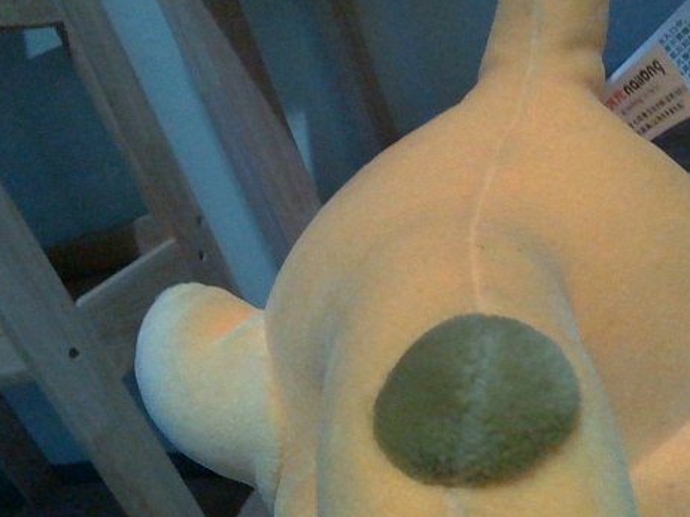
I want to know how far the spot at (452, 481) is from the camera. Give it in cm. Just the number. 5.9
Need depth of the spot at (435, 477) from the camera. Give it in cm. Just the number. 6.0
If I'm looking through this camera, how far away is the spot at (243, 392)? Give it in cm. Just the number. 14.1
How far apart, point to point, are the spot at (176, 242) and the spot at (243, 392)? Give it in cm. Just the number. 55.5
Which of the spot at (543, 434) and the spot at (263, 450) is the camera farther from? spot at (263, 450)
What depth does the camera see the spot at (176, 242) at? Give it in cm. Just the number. 67.0
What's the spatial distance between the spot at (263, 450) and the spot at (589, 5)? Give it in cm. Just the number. 14.1
